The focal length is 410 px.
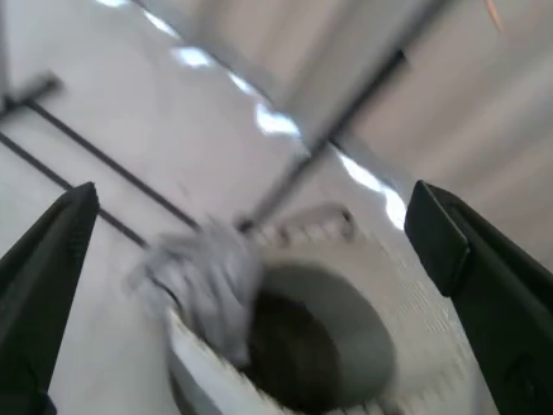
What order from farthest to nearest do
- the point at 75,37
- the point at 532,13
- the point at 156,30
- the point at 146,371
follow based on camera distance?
the point at 156,30
the point at 75,37
the point at 532,13
the point at 146,371

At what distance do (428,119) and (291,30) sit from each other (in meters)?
0.52

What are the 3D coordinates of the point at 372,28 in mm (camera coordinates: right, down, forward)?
(272, -516, 1215)

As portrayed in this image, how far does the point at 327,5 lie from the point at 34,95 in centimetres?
90.8

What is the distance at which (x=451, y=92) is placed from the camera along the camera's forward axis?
1.27 m

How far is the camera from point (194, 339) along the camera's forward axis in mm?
556

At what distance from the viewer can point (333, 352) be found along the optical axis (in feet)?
3.20

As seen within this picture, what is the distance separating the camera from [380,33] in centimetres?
120.5

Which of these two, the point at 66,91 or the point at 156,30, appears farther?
the point at 156,30

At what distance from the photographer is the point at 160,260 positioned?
23.23 inches

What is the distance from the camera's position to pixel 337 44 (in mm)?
1273

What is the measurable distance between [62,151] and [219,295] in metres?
0.74

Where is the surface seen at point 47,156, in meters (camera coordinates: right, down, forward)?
(-0.619, -0.139, 1.032)

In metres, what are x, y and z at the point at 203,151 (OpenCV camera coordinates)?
(-0.239, -0.181, 1.299)

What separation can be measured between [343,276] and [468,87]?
0.75 m

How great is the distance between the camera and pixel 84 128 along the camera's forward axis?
44.56 inches

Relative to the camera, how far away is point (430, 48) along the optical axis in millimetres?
1213

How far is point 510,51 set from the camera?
115.1 centimetres

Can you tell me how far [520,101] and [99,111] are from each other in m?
1.21

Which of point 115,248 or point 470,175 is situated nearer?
point 115,248

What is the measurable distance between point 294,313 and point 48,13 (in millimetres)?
1270

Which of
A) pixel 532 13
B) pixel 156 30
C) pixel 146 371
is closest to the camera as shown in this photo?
pixel 146 371

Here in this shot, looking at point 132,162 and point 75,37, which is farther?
point 75,37
